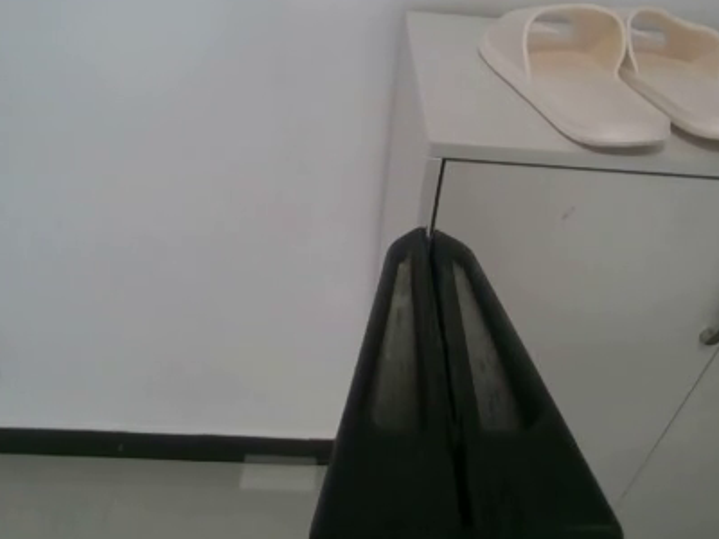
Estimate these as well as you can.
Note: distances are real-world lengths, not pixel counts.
need distance the spot at (698, 383) to the spot at (130, 430)
approximately 761 mm

In terms of depth, which comes first from the camera: the spot at (698, 383) or the spot at (383, 0)?
the spot at (698, 383)

Would you say the spot at (130, 430) sits under 400 mm away from the camera? Yes or no?
no

Need to know if the spot at (380, 184) is further from the camera than the spot at (678, 396). Yes or no?
yes

How far back from the lens is the spot at (162, 250)?
approximately 688 mm

Depth to the spot at (247, 385), please.
approximately 828 mm

